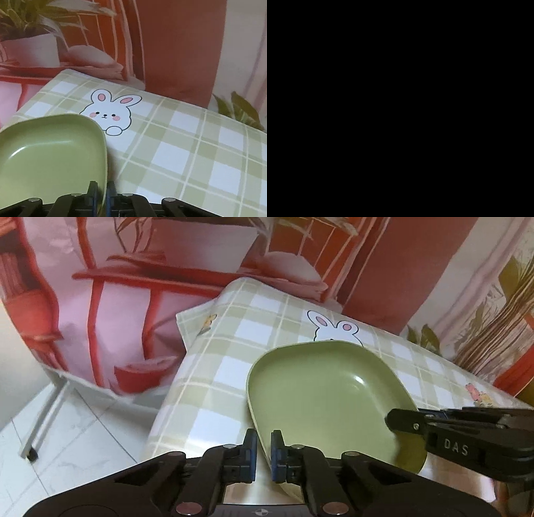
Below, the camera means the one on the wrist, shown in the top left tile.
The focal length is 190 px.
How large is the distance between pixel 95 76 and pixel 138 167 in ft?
0.72

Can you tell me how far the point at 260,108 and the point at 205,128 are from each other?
12.0 cm

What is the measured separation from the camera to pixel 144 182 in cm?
19.0

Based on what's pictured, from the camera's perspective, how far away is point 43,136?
0.648 ft

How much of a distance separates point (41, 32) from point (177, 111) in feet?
0.88

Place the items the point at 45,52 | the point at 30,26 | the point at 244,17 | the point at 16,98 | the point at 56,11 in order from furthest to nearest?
the point at 16,98 > the point at 45,52 > the point at 30,26 > the point at 56,11 > the point at 244,17

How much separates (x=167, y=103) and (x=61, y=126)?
0.515 feet

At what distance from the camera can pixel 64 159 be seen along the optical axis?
0.600ft

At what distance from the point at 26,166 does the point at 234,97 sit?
1.007ft

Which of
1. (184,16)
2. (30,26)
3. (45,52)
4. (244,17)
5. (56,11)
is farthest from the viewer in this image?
(45,52)

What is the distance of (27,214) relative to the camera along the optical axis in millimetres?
60

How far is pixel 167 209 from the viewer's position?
77 mm

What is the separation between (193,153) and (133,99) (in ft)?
0.40

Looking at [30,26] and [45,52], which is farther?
[45,52]

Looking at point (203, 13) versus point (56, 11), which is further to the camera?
point (56, 11)

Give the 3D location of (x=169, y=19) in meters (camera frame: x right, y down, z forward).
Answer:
(0.050, -0.118, 0.233)

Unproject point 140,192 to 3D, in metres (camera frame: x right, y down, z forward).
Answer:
(0.008, 0.084, 0.181)

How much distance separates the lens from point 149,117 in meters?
0.26

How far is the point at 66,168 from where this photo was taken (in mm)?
176

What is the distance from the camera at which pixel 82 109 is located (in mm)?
274

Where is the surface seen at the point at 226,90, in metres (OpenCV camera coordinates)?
(0.146, -0.033, 0.278)

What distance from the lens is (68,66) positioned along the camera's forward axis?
0.37 meters
